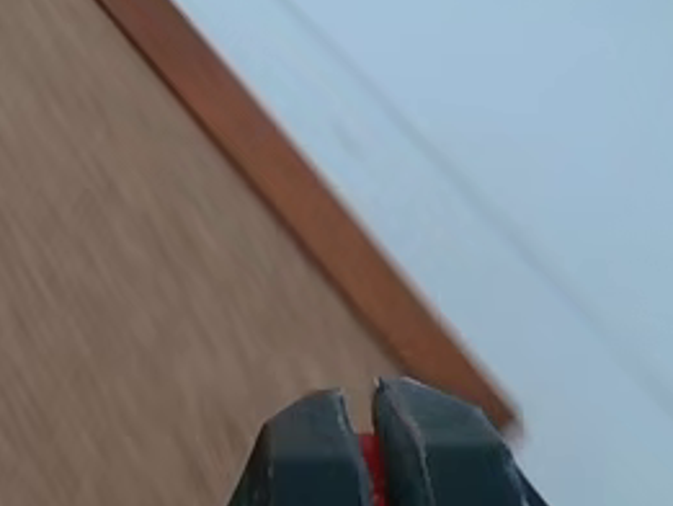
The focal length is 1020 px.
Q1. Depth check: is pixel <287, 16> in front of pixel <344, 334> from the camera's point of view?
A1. No.

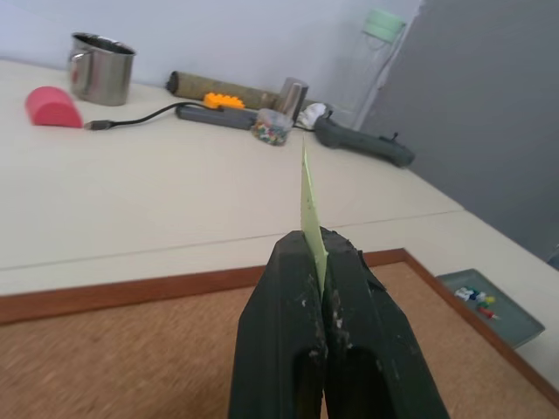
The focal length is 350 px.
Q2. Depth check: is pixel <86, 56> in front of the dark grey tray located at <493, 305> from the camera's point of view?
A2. No.

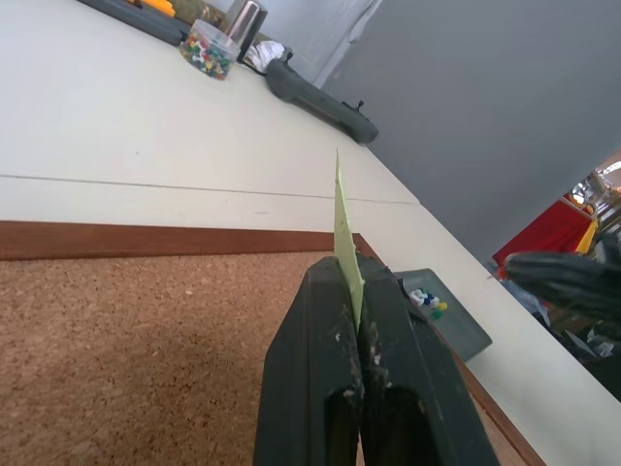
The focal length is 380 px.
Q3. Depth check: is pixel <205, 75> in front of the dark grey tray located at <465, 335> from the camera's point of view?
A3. No.

